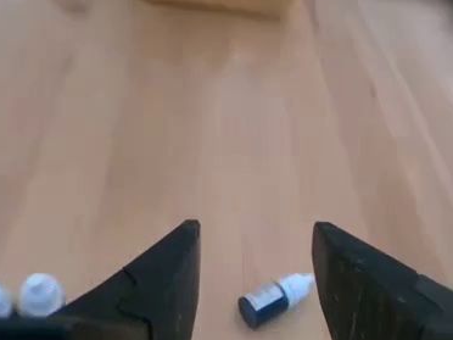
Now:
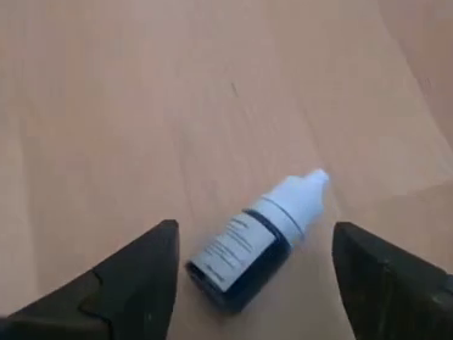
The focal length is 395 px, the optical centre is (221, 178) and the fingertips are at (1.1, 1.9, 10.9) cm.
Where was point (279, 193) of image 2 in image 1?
[290, 277]
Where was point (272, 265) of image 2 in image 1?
[280, 309]
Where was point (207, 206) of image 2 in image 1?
[252, 276]
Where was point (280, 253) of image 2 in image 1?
[284, 304]
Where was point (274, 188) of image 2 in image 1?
[288, 276]
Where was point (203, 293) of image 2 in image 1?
[241, 314]
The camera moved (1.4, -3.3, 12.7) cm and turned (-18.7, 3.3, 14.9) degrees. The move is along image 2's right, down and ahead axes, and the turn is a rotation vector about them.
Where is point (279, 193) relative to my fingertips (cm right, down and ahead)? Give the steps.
Same point in image 1: (290, 277)
Lens distortion: small
Corrected for the turn = (290, 277) rotated by (18.7, -3.3, -14.9) degrees = (272, 130)
Shift in y = 130 - 193 = -63 px
Pixels from centre = 130 - 178 = -48 px
Depth = (focal length * move down - pixels from centre * move ahead) / shift = (395 * (-3.3) - (-48) * 12.7) / (-63) = (-1303.5 - (-609.6)) / (-63) = -693.9 / (-63) = 11.0 cm
Right of the camera = (x - centre x) * depth / focal length = (279 - 221) * 11.0 / 395 = 1.6 cm
Down from the camera = (y - centre y) * depth / focal length = (193 - 178) * 11.0 / 395 = 0.4 cm
From the fingertips = (right, down, depth) - fingertips = (1.6, 0.4, 11.0) - (1.1, 1.9, 10.9) = (0.5, -1.5, 0.1) cm
Would the fingertips close on that exact spot? maybe
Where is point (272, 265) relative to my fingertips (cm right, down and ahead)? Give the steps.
Same point in image 1: (280, 309)
Lens distortion: small
Corrected for the turn = (280, 309) rotated by (18.7, -3.3, -14.9) degrees = (269, 161)
Shift in y = 161 - 265 = -104 px
Pixels from centre = 161 - 178 = -17 px
Depth = (focal length * move down - pixels from centre * move ahead) / shift = (395 * (-3.3) - (-17) * 12.7) / (-104) = (-1303.5 - (-215.9)) / (-104) = -1087.6 / (-104) = 10.5 cm
Right of the camera = (x - centre x) * depth / focal length = (272 - 221) * 10.5 / 395 = 1.4 cm
Down from the camera = (y - centre y) * depth / focal length = (265 - 178) * 10.5 / 395 = 2.3 cm
From the fingertips = (right, down, depth) - fingertips = (1.4, 2.3, 10.5) - (1.1, 1.9, 10.9) = (0.3, 0.4, -0.4) cm
Would the fingertips close on that exact spot? yes
